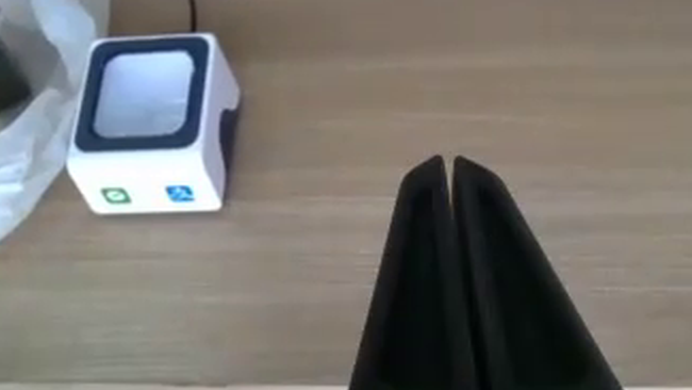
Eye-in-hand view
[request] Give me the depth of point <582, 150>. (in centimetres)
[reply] 49.2
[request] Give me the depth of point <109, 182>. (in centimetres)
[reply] 47.4
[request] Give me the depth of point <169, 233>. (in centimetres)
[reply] 48.3
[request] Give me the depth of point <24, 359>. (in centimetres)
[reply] 44.2
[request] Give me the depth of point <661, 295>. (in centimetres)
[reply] 42.9
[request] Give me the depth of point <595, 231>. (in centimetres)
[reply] 45.6
